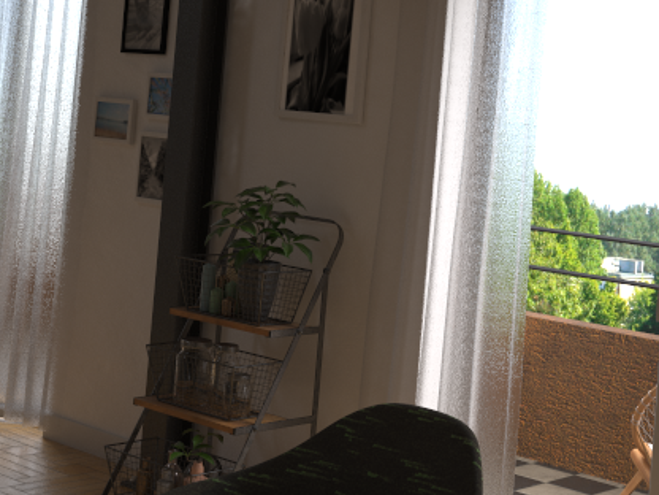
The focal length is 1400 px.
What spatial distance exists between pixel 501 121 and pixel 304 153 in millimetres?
919

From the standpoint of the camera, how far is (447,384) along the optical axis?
4.48 meters

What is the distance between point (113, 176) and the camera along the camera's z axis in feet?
18.9

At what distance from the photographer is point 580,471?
456 cm

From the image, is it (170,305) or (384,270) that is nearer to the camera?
(384,270)

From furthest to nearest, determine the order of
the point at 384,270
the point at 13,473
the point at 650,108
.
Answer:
the point at 13,473 → the point at 384,270 → the point at 650,108

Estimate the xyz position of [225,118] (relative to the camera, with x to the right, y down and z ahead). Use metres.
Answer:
(-0.39, -0.49, 5.31)

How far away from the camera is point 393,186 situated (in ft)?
15.4

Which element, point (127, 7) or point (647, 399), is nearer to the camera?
point (647, 399)

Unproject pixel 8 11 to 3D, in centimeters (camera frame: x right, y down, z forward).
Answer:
(-139, -102, 606)

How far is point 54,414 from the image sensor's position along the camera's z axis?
594 cm

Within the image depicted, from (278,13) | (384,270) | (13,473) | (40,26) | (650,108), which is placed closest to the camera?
(650,108)

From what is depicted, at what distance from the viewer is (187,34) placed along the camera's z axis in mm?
5191

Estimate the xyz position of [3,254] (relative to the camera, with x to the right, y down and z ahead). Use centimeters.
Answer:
(-138, 2, 609)

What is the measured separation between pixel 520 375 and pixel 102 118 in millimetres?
2263

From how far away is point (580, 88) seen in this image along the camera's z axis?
451 centimetres

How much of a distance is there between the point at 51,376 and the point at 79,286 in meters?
0.38

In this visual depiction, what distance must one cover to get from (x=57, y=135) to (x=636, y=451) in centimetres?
279

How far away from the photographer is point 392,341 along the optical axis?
15.5ft

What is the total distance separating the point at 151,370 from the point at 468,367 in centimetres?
111

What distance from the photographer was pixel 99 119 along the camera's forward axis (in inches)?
228

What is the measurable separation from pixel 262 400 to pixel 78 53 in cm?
170

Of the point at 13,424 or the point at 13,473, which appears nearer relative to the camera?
the point at 13,473
